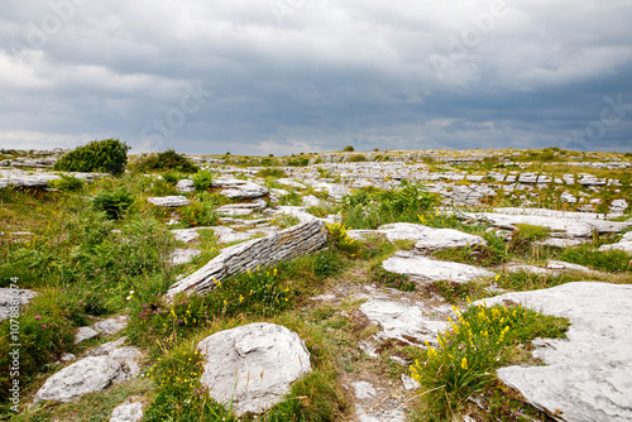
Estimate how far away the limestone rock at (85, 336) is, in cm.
417.2
